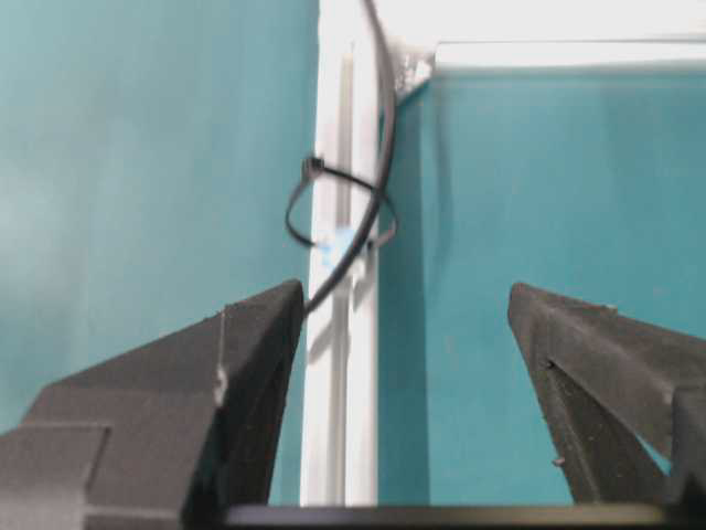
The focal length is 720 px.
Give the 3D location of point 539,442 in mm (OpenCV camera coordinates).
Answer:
(79, 68, 294)

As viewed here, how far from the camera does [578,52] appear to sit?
1.223 ft

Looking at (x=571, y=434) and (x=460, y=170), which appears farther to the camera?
(x=460, y=170)

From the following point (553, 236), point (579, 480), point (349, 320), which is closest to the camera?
point (579, 480)

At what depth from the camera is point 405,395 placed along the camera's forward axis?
0.303 meters

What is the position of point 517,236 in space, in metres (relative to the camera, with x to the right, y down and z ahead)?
(0.079, -0.018, 0.335)

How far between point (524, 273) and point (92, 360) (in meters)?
0.196

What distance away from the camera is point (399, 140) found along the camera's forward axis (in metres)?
0.358

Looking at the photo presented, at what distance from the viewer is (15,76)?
378mm

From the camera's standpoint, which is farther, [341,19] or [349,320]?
[341,19]

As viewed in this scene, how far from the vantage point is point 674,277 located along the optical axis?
325 millimetres

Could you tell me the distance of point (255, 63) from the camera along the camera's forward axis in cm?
37.9

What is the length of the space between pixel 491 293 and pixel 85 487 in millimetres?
272

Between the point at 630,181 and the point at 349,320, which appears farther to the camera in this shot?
the point at 630,181

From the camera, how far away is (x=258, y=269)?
12.96 inches

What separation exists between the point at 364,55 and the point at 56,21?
175 millimetres

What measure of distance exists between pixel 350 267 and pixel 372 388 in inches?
1.95

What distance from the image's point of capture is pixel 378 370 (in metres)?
0.308

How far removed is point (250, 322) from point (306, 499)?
18.4 cm

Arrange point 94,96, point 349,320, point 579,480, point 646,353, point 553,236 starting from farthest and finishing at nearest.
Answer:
point 94,96 > point 553,236 > point 349,320 > point 579,480 > point 646,353

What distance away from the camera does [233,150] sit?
35.6 centimetres

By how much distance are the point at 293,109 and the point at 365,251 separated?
107mm

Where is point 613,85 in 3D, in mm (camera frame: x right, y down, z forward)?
(137, -98, 371)
